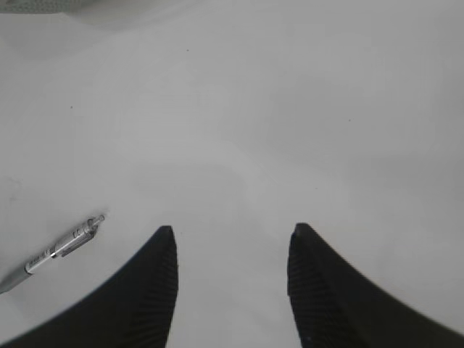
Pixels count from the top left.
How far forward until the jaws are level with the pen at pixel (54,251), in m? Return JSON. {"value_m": 0.170}
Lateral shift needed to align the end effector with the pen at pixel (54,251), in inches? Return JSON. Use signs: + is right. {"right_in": -6.2}
